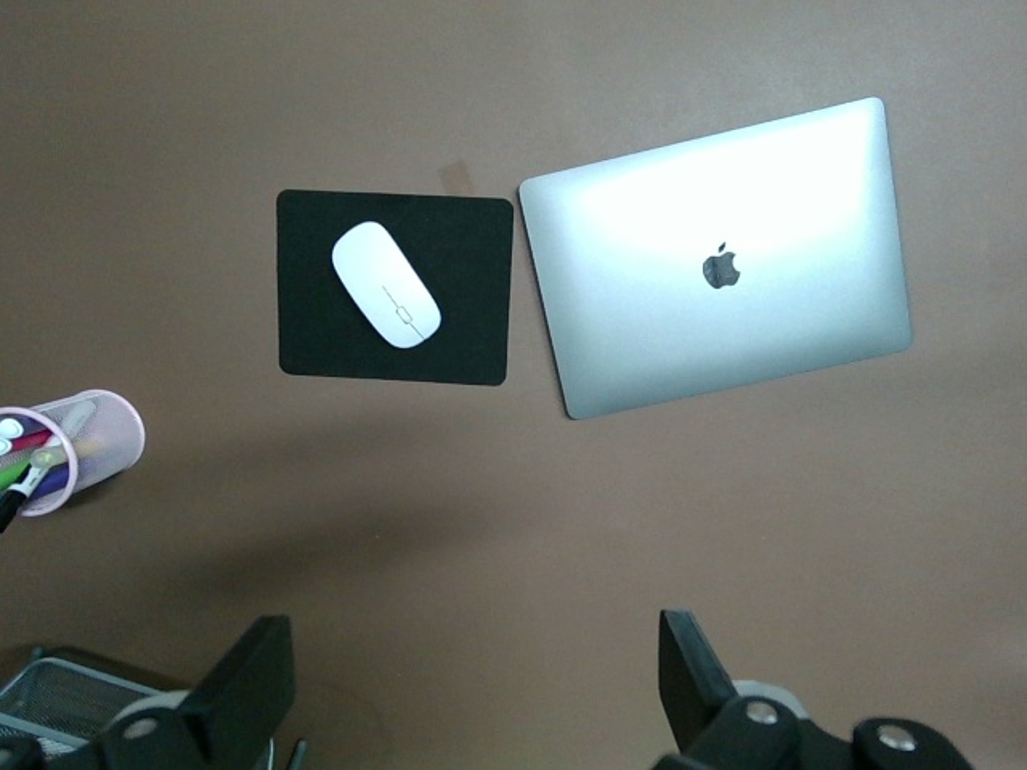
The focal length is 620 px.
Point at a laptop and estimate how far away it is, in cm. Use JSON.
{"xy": [726, 260], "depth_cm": 52.4}
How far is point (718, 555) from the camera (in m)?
0.579
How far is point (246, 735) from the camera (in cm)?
12.4
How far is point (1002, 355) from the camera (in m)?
0.534
